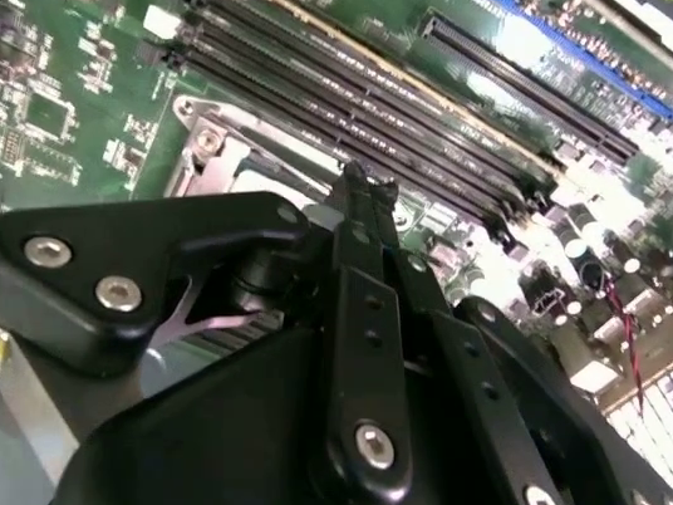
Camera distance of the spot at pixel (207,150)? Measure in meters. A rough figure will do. About 0.18 m.
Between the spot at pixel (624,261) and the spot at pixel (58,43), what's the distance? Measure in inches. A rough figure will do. About 9 in.
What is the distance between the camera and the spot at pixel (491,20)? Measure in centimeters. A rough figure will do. About 16 cm.
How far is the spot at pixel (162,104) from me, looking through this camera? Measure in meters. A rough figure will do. About 0.18 m.
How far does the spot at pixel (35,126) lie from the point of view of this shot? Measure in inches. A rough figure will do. About 7 in.
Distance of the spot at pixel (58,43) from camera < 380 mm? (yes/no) Yes.
